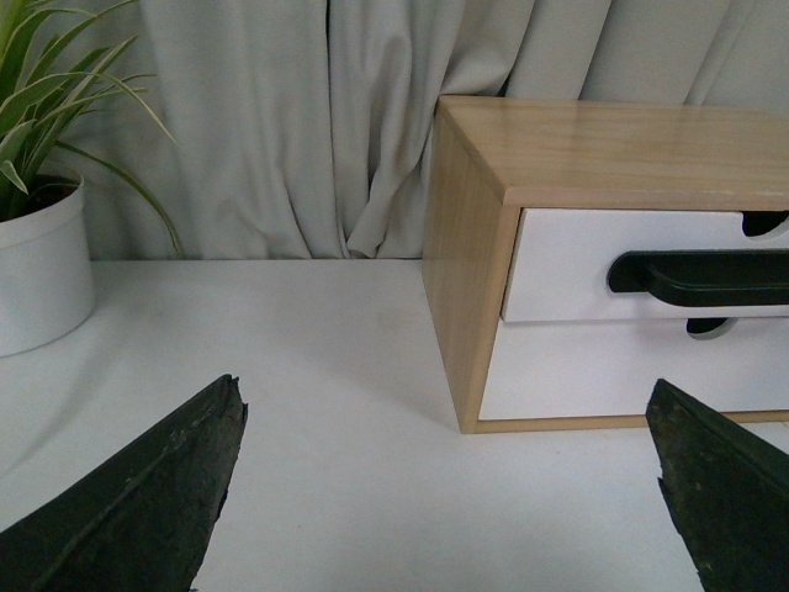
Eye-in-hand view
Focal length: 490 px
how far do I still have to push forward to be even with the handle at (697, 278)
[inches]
7.2 inches
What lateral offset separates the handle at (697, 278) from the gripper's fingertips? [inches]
right 6.8 inches
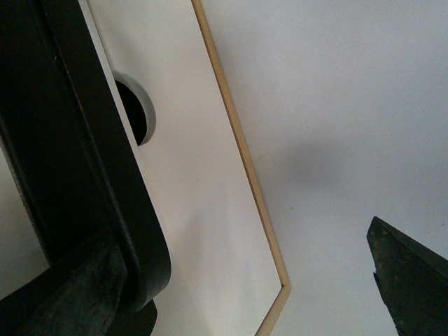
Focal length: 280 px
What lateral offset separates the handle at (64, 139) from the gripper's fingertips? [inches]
left 2.3 inches
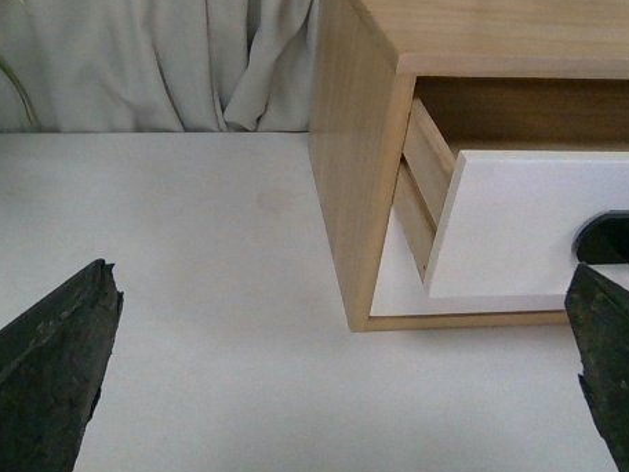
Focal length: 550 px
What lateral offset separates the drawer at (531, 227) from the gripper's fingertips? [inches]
right 3.8 inches
